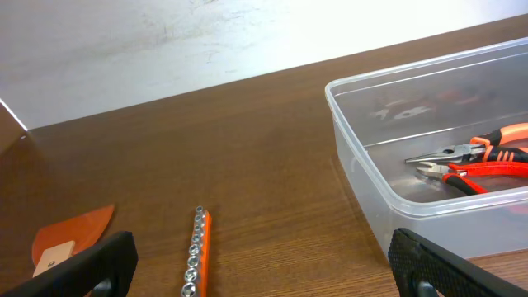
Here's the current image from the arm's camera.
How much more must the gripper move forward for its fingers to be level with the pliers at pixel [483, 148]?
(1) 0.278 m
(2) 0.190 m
2
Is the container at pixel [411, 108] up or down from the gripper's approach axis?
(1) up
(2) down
2
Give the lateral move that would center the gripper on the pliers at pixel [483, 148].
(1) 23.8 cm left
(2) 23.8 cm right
2
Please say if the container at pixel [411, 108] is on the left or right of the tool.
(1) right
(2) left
1
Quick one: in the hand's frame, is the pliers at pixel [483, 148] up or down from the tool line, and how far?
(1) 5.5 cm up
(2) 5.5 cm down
2
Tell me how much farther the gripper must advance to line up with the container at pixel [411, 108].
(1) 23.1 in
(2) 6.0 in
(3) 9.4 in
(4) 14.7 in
3
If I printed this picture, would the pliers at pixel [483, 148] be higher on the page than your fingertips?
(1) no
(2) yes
2
